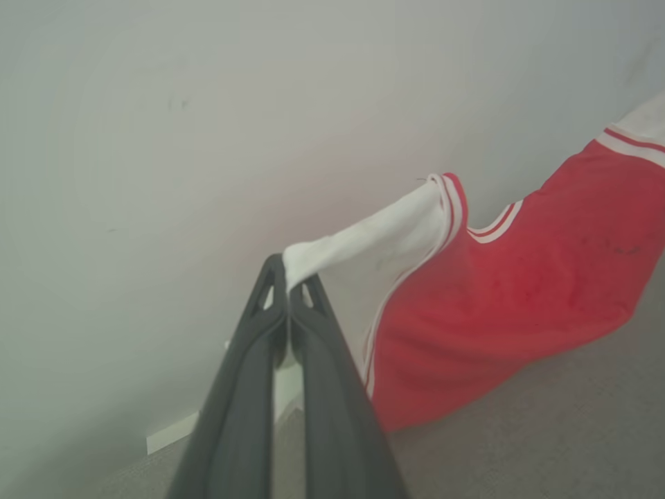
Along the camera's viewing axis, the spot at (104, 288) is 36 centimetres out.
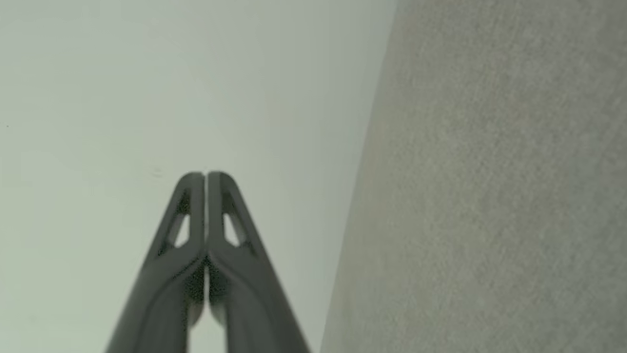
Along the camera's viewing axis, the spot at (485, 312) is 24 centimetres out.
